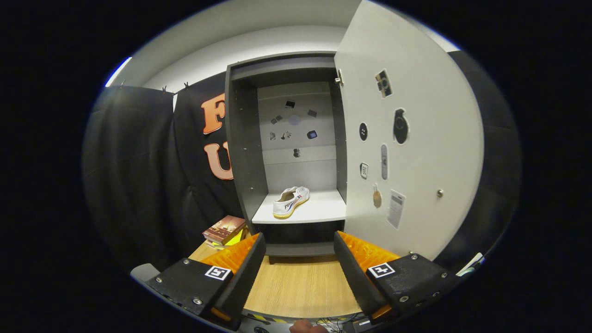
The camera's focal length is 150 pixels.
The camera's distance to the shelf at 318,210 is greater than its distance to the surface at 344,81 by two hundred thirty-six millimetres.
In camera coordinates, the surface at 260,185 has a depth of six hundred sixty-six millimetres.
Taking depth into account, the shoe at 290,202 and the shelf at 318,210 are one hundred eighteen millimetres apart.
